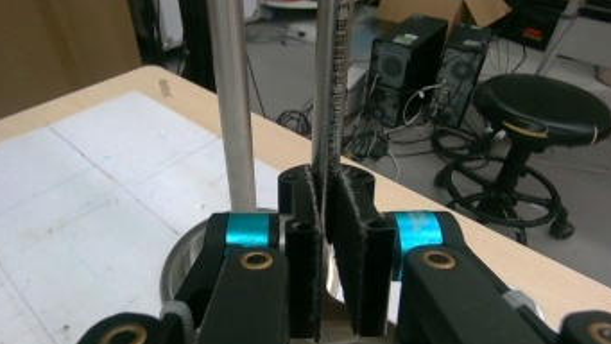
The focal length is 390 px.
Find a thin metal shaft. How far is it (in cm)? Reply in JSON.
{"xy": [226, 17], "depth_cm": 18.8}
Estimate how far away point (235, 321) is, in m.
0.055
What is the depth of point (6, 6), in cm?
140.7
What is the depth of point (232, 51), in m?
0.198
